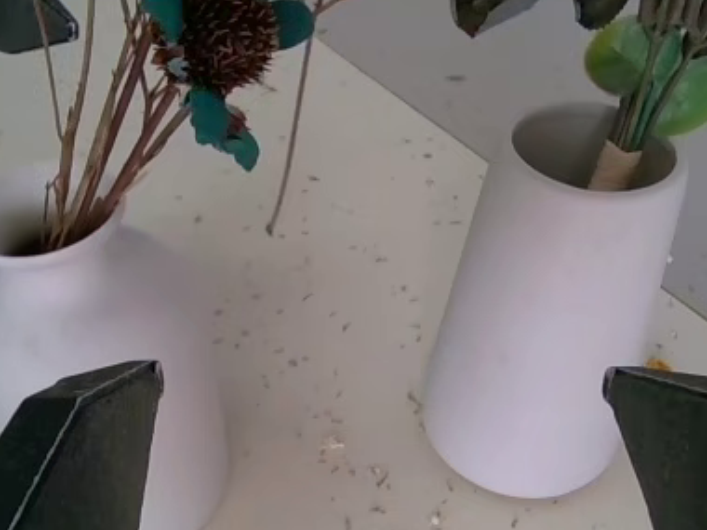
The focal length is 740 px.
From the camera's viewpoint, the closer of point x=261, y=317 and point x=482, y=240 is point x=482, y=240.
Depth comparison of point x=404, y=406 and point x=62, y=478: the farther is point x=404, y=406.
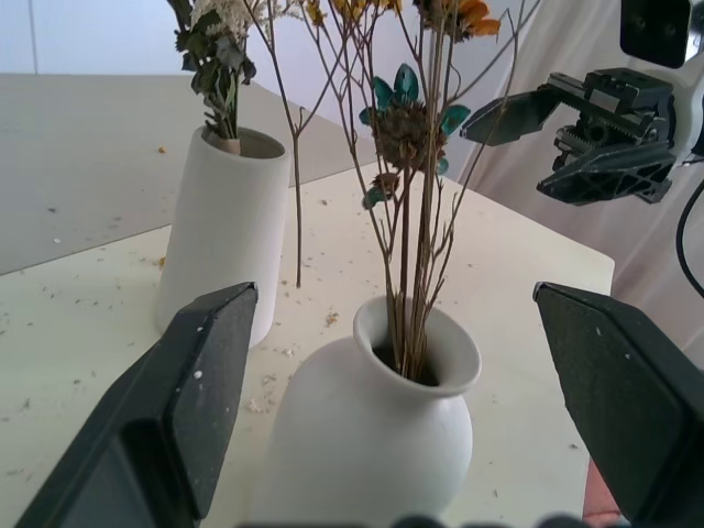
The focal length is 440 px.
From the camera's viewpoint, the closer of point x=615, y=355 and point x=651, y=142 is point x=615, y=355.
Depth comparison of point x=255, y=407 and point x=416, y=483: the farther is point x=255, y=407.
